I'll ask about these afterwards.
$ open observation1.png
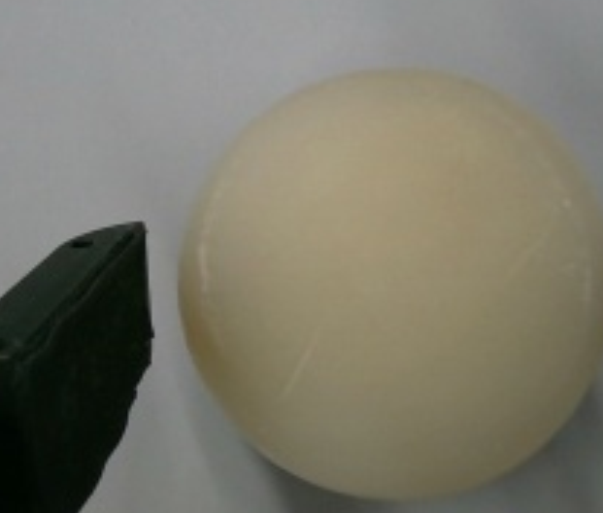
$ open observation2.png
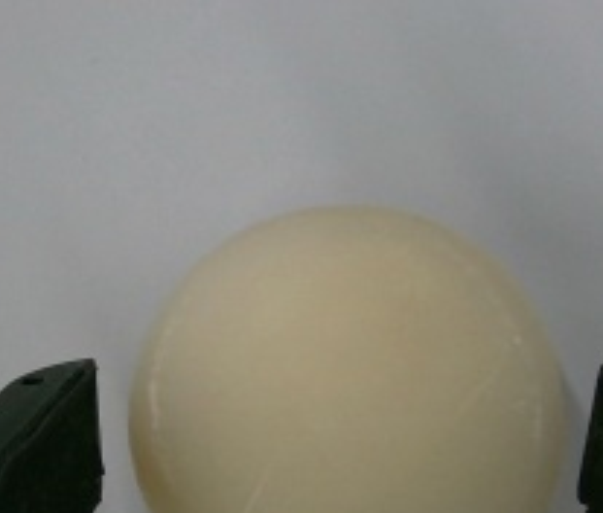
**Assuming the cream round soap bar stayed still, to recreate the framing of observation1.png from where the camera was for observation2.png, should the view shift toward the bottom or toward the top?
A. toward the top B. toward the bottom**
B.

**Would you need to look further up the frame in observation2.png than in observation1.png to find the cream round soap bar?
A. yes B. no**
B.

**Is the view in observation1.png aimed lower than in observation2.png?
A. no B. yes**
B.

